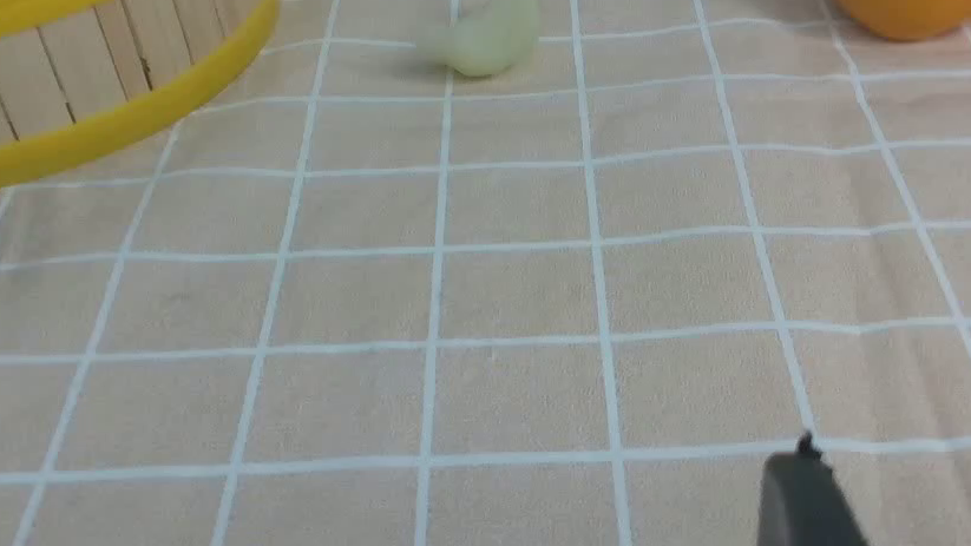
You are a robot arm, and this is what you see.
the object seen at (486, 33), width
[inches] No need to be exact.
1 inch.
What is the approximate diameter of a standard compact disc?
A standard compact disc is approximately 12 centimetres in diameter.
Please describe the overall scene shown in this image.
The image shows a surface covered by a beige cloth with white grid lines, most of which is empty. Along the top are part of a slatted wooden object with a yellow rim, a pale green item and a rounded orange object. A dark, blurred object with a pointed tip enters the view at the lower right.
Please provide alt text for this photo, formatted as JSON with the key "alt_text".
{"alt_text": "A beige cloth with a white grid pattern, with a yellow-rimmed slatted object, a pale green item and a rounded orange object near the top edge."}
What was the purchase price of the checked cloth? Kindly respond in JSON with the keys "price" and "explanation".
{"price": null, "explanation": "The price of the cloth cannot be determined from a photograph."}
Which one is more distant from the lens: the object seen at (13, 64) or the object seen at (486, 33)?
The object seen at (486, 33).
